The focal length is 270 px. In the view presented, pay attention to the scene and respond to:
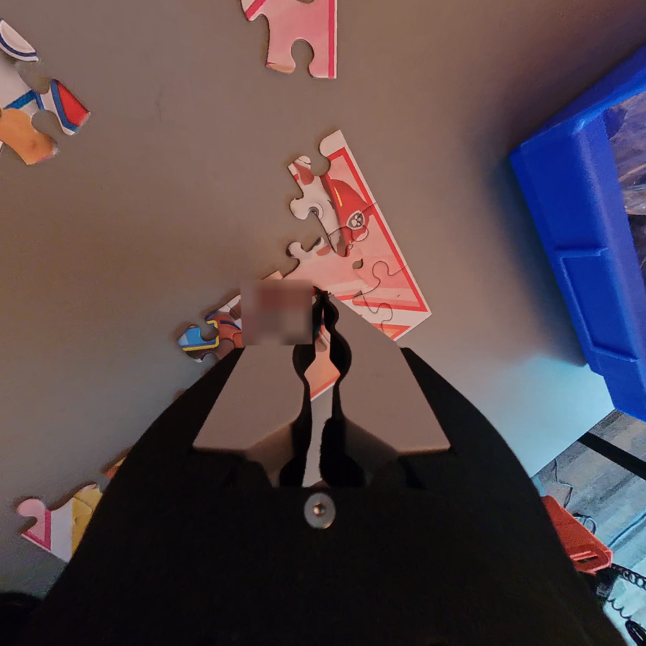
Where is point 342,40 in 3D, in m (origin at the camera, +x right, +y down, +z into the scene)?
(0.009, -0.134, 0.129)

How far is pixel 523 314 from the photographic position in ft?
0.63

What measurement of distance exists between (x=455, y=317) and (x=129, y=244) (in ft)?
0.63

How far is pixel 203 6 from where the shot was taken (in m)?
0.12

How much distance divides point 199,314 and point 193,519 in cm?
11.2

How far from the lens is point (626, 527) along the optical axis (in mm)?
1665

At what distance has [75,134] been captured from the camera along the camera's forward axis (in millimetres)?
115

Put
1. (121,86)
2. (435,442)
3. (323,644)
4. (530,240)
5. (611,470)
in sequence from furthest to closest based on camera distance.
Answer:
(611,470)
(530,240)
(121,86)
(435,442)
(323,644)

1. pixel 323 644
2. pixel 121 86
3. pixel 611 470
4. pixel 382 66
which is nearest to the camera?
pixel 323 644

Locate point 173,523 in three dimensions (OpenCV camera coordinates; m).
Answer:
(-0.026, 0.035, 0.047)

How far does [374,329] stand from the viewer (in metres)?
0.10

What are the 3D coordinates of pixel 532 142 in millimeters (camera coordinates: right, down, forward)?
(98, -84, 127)

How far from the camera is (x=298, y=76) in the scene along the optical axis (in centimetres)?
12.9

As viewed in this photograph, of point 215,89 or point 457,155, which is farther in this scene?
point 457,155

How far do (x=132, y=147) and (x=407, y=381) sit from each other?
0.496ft

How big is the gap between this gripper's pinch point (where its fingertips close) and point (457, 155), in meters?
0.11

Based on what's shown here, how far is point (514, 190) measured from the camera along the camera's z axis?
0.17 metres

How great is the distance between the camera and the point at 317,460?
183 millimetres

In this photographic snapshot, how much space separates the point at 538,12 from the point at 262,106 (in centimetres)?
16.0

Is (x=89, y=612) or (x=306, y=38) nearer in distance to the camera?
(x=89, y=612)

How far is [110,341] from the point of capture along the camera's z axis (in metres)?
0.14

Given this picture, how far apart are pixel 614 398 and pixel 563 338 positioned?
0.05 m

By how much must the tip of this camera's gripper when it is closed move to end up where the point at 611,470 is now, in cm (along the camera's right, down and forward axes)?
(158.7, 82.6, 133.9)

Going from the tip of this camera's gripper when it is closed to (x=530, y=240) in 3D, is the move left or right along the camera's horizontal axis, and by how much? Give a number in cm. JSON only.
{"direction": "right", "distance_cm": 13.7}

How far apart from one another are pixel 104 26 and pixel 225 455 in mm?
170

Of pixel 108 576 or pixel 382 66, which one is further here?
pixel 382 66

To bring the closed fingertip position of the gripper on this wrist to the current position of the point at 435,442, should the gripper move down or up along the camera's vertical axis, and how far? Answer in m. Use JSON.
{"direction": "down", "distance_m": 0.044}
